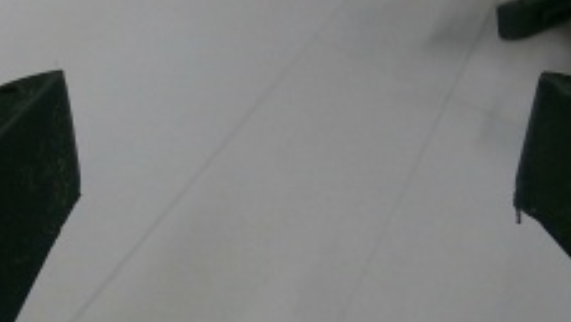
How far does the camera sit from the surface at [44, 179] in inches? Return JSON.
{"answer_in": 3.4}
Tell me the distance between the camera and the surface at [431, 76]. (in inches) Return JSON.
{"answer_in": 13.6}
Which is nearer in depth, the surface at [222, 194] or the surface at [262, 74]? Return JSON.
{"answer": "surface at [222, 194]"}
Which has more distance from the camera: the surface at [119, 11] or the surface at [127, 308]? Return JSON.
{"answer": "surface at [119, 11]"}
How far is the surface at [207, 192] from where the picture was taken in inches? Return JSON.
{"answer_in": 10.3}
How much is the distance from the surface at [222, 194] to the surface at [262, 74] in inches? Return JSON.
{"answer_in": 3.7}
